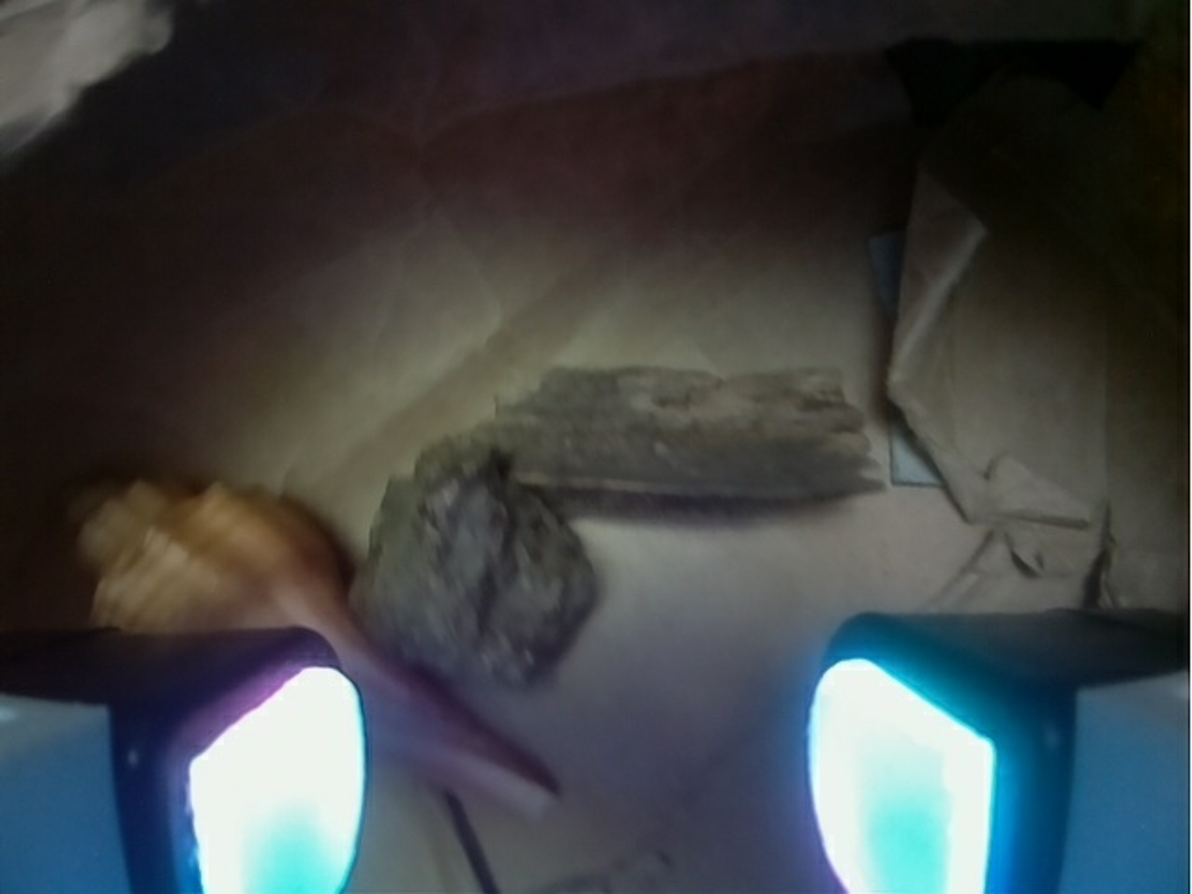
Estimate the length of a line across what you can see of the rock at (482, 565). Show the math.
Physical span ≈ 3.2 cm
Opposite edges: (441, 674), (514, 482)
Span in pixels = √((514 - 441)² + (674 - 482)²) = 205 px
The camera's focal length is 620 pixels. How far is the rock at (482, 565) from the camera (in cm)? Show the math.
Depth = focal length · physical span / span in pixels = 620 · 3.2 / 205 = 9.7 cm
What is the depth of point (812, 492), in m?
0.095
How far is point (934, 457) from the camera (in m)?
0.105
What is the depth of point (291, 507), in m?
0.100
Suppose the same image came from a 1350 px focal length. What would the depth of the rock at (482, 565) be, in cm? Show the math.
Depth = focal length · physical span / span in pixels = 1350 · 3.2 / 205 = 21.1 cm
